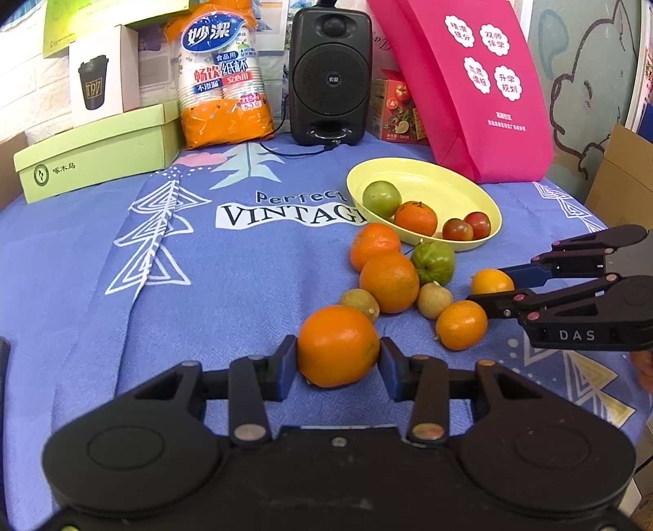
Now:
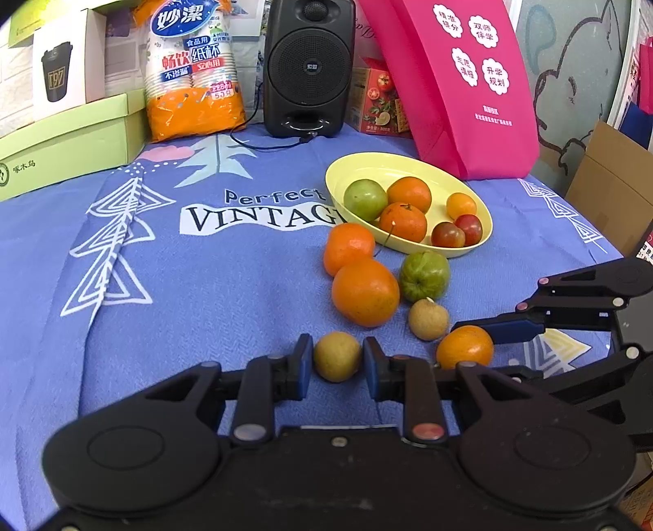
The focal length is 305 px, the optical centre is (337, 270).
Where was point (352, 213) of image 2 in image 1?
[370, 211]
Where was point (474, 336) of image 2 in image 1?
[470, 308]
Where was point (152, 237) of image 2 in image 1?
[191, 230]
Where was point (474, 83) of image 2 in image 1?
[486, 90]
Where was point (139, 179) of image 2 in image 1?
[176, 182]
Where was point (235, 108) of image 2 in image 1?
[263, 119]
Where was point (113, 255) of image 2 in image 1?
[156, 244]
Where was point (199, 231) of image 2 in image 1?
[233, 225]
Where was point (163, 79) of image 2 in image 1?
[196, 91]
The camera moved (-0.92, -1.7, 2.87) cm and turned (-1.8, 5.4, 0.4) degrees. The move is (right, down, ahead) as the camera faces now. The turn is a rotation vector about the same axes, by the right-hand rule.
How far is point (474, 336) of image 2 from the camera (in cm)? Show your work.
In image 1: (470, 308)
Lens distortion: too large to triangulate
Depth: about 15.5 cm
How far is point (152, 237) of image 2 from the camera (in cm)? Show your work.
In image 1: (191, 230)
Lens distortion: too large to triangulate
Depth: about 21.2 cm
